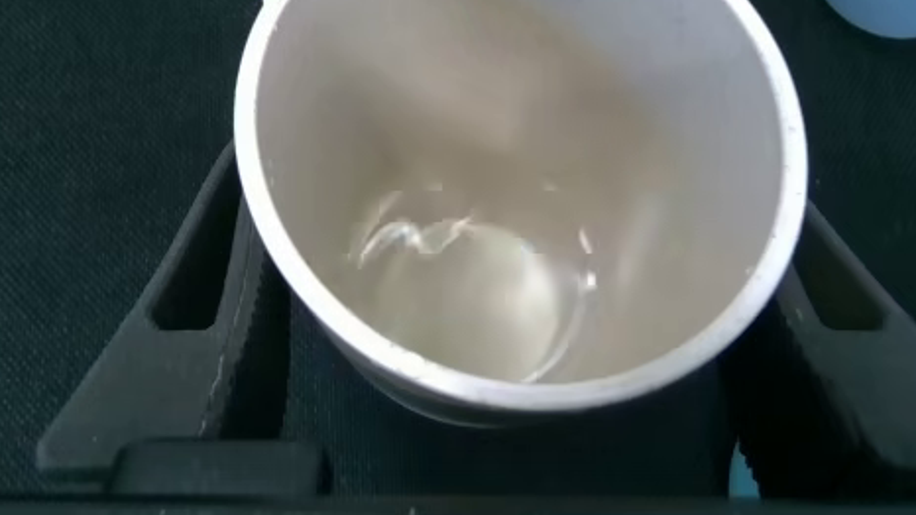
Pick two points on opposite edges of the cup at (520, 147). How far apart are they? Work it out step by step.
Real size ≈ 7.1 cm
Endpoints: (243, 193), (794, 102)
Size in the image = √((794 − 243)² + (193 − 102)²) = 558 px
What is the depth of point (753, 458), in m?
0.089
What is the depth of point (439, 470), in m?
0.161
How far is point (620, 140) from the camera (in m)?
0.122
